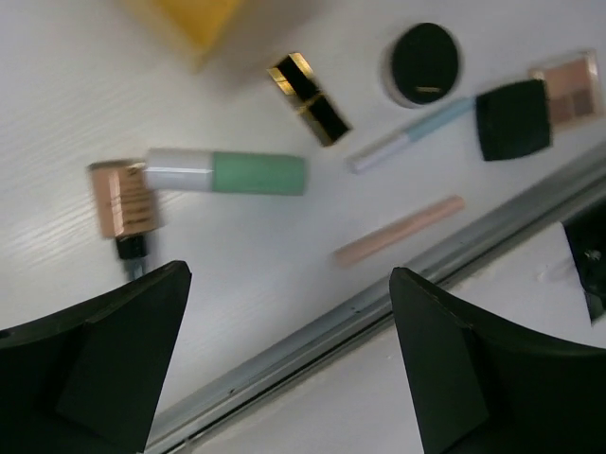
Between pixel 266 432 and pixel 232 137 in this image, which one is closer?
pixel 232 137

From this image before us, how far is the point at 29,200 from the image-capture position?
264 millimetres

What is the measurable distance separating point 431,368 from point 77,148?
27.7 centimetres

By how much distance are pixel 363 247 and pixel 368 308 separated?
2.54 inches

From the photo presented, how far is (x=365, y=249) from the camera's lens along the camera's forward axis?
32.6 cm

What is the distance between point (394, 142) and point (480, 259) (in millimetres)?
148

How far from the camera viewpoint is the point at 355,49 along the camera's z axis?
30.8 cm

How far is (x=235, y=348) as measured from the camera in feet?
1.028

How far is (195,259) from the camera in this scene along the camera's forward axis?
11.68 inches

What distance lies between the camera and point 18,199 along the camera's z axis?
262 millimetres

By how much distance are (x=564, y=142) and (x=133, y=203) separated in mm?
402

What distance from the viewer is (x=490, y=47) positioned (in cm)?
33.7

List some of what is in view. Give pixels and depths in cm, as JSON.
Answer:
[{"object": "open black eyeshadow palette", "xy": [513, 119], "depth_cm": 33.0}, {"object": "thin pink pencil", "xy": [399, 231], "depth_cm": 33.4}, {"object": "black-and-gold lipstick", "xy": [309, 98], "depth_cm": 28.2}, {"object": "pale blue pencil", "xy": [410, 135], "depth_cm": 31.8}, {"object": "rose-gold capped bottle", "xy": [123, 200], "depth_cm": 24.9}, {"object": "mint-green tube", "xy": [241, 174], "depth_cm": 27.2}]

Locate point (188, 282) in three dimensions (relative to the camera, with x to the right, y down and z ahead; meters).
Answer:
(-0.048, 0.022, 0.157)

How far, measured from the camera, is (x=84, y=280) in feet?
0.915

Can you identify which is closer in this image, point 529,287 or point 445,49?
point 445,49

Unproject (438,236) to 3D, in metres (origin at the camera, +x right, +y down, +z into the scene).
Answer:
(0.127, 0.006, 0.347)

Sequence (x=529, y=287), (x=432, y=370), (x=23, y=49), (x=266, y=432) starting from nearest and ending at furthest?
1. (x=432, y=370)
2. (x=23, y=49)
3. (x=266, y=432)
4. (x=529, y=287)
